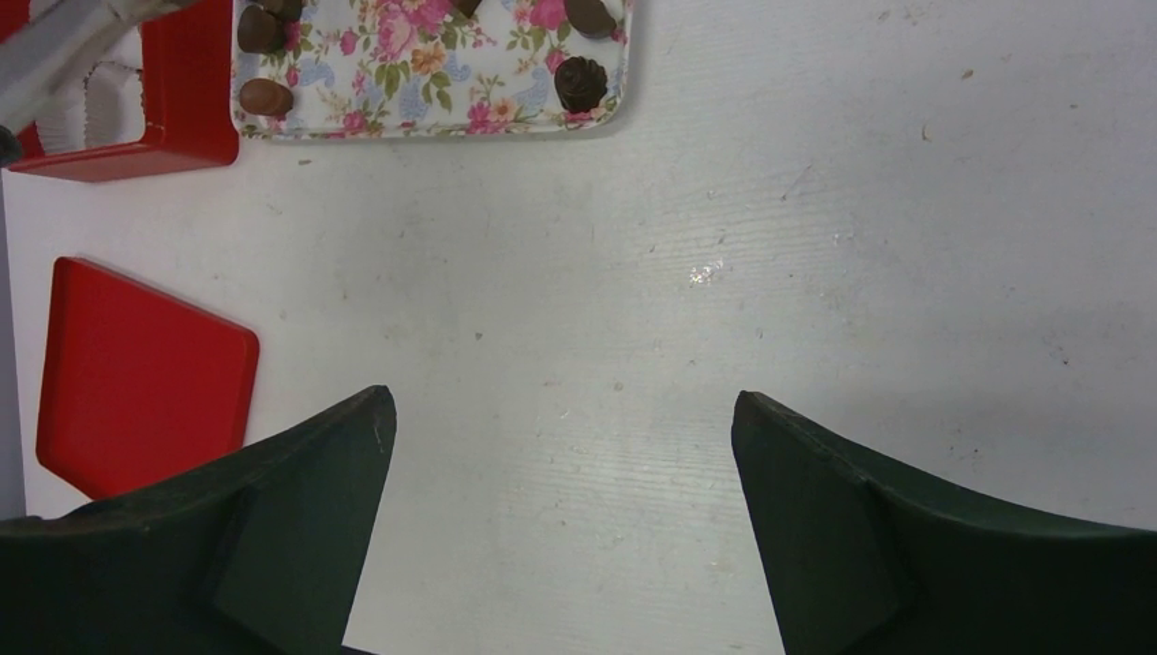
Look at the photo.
Could you tell me the width of the chocolate at <580, 75>, in cm? 2.7 cm
Would you say the red box at <190, 137> or the chocolate at <580, 75> is farther from the camera? the red box
Distance, the chocolate at <580, 75> to the red box at <190, 137>, in cm? 28.5 cm
Work out how far the flowered tray is from the camera's viewpoint. Report lengths in cm. 37.5 cm
